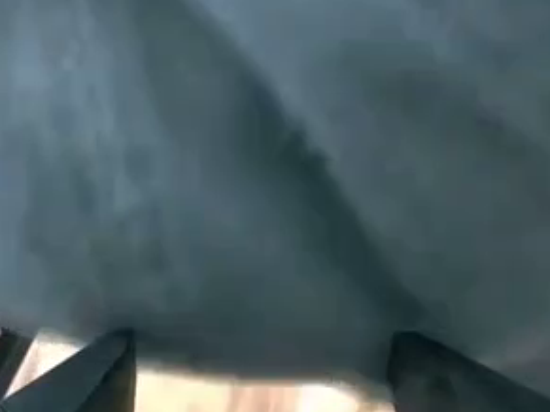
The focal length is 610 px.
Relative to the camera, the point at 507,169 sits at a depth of ten centimetres.
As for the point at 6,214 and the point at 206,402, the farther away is the point at 206,402.
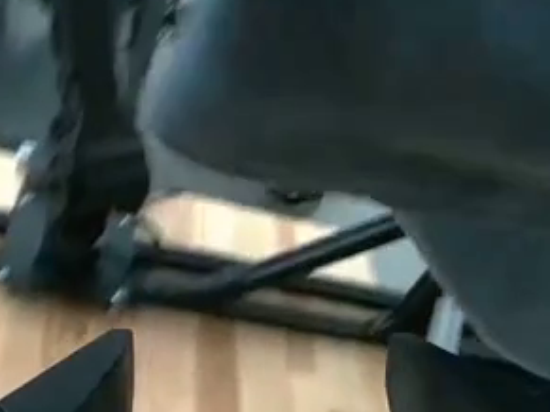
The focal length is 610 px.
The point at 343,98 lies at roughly nine centimetres from the camera.
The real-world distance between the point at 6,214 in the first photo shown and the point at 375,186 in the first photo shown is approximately six centimetres.
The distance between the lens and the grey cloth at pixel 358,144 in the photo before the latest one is nine centimetres.
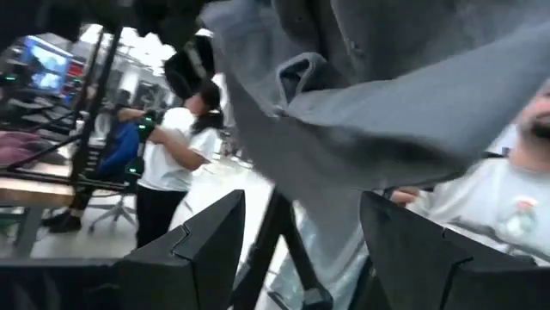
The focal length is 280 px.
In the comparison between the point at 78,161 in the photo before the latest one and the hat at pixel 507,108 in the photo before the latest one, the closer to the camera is the hat at pixel 507,108 in the photo before the latest one.
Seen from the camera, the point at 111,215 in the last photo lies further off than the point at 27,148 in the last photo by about one hundred sixty-nine centimetres.
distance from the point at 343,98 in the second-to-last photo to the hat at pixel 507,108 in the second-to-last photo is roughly two centimetres
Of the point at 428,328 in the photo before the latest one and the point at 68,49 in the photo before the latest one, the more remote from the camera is the point at 428,328 in the photo before the latest one.
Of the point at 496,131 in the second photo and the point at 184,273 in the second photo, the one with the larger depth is the point at 184,273 in the second photo.
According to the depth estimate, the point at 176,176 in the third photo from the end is ten centimetres from the camera.
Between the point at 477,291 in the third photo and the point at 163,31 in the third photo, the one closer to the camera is the point at 477,291 in the third photo.
